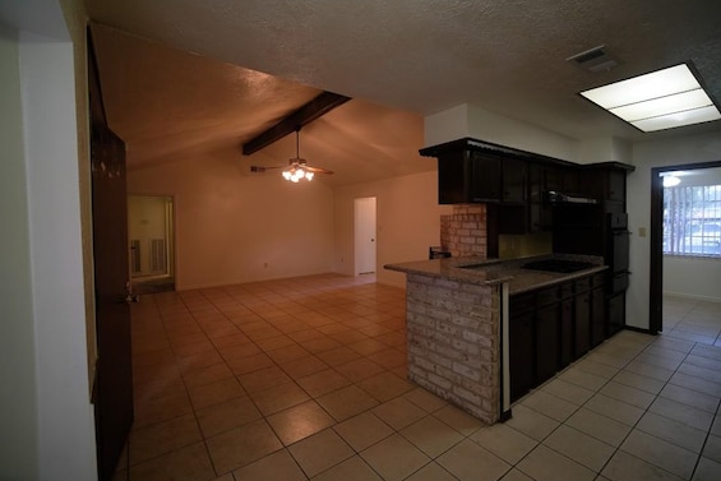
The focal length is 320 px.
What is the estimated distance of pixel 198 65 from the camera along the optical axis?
92.1 inches

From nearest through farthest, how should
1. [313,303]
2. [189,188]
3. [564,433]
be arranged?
[564,433]
[313,303]
[189,188]

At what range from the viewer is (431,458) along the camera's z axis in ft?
6.45

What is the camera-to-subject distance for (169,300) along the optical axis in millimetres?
5986

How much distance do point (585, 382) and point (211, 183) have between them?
23.1 feet

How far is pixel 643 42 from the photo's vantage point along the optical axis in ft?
5.43

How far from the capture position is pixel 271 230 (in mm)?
7733

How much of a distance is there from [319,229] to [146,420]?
625cm

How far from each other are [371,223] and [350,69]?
21.3 ft

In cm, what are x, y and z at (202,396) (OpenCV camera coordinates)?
(-130, 129, 278)

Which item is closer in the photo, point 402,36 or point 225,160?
point 402,36

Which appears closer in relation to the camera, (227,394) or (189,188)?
(227,394)

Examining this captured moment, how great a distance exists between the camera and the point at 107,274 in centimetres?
176

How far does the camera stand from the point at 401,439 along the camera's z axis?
2138 millimetres

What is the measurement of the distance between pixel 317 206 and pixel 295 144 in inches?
87.6

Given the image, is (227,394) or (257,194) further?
(257,194)

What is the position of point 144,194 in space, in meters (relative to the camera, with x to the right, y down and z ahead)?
(-4.09, -0.89, 6.31)

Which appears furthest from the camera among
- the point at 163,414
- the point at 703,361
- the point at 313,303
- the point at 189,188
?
the point at 189,188

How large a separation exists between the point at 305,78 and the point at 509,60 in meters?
1.34

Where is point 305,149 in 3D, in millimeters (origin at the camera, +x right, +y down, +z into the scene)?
(-1103, -1866, 6543)

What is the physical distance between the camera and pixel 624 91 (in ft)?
7.69

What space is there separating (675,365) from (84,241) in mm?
4613

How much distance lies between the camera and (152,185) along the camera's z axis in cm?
637
